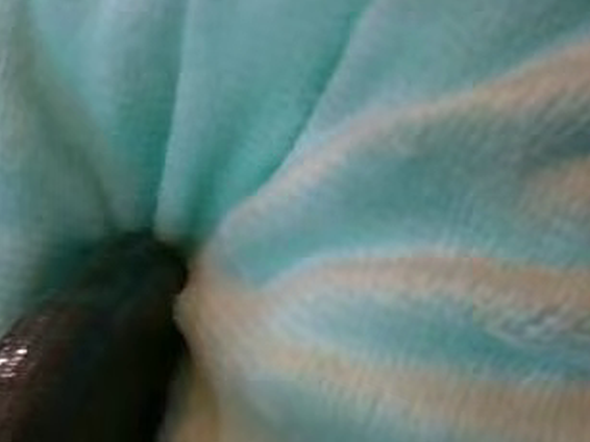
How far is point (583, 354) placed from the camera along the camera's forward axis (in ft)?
0.195

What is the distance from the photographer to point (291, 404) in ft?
0.229

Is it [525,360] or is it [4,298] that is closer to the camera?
[525,360]

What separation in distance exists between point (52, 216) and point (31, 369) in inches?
1.09

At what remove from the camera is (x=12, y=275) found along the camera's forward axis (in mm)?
95

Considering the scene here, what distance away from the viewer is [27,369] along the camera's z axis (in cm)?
7.1

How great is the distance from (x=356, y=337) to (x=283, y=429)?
0.44 inches

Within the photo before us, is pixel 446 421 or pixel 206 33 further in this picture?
pixel 206 33

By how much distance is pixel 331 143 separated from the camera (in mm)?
73

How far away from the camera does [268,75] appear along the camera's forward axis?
8.1 cm

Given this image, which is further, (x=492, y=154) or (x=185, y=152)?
(x=185, y=152)

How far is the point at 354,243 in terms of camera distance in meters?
0.072

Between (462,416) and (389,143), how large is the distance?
23 millimetres

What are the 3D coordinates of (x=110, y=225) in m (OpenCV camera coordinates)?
(-0.022, 0.001, 0.097)

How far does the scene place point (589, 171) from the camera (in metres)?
0.061

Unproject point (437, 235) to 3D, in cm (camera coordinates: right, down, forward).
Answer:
(1.2, 0.1, 6.7)

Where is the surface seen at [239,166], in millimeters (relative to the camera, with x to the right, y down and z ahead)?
(-6, -6, 86)

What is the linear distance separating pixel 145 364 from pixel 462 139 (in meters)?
0.040

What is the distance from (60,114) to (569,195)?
60 mm

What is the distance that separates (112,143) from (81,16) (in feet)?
0.048

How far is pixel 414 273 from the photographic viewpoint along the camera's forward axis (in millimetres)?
66
